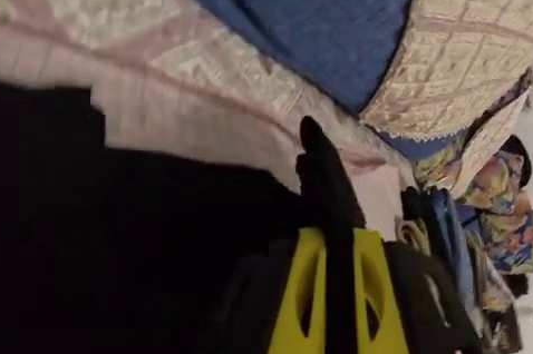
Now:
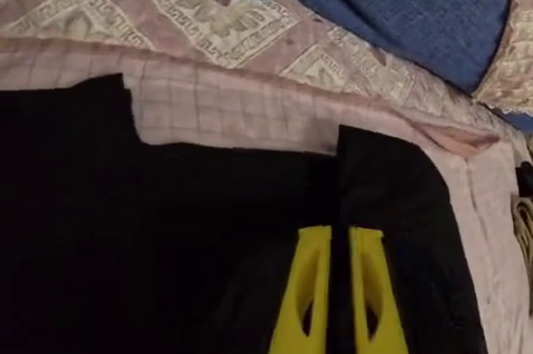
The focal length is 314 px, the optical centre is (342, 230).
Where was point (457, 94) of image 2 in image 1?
[344, 114]
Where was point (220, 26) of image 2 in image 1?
[92, 2]
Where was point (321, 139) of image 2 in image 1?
[187, 142]
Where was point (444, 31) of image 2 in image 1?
[335, 43]
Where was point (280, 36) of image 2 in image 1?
[157, 24]
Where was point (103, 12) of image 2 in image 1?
out of view
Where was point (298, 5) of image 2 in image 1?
out of view
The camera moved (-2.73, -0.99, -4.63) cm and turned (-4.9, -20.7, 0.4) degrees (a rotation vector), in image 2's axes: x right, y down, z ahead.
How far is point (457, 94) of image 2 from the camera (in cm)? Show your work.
Match in image 1: (344, 114)
Lens distortion: too large to triangulate
Depth by eye ~ 82.7 cm
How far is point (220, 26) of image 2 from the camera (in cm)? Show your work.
Match in image 1: (92, 2)
Lens distortion: too large to triangulate
Depth by eye ~ 31.5 cm
